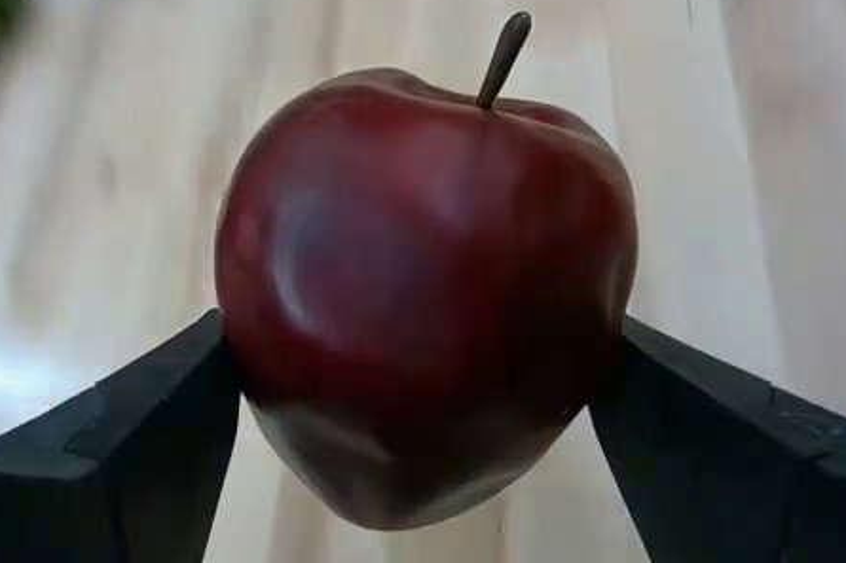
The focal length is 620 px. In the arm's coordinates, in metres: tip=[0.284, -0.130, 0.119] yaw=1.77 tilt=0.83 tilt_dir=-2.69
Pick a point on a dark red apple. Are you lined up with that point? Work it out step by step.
Dark red apple: at (427, 287)
Going straight down, the gripper lands at: (415, 334)
Offset right in the picture: about 0.008 m
Offset up in the picture: about -0.004 m
Picture right, in the arm's axes = (cos(yaw), sin(yaw)) = (cos(1.77), sin(1.77)) = (-0.198, 0.980)
Picture up, in the arm's axes = (-sin(yaw), cos(yaw)) = (-0.980, -0.198)
Move = offset right * picture right + offset up * picture up = 0.008 * (-0.198, 0.980) + (-0.004) * (-0.980, -0.198) = (0.002, 0.009) m
Target = tip + move = (0.284, -0.130) + (0.002, 0.009) = (0.286, -0.121) m
Distance to move = sqrt(0.002^2 + 0.009^2) = 0.009 m
Lined up (within 0.02 m)? 0.009 < 0.02, so yes
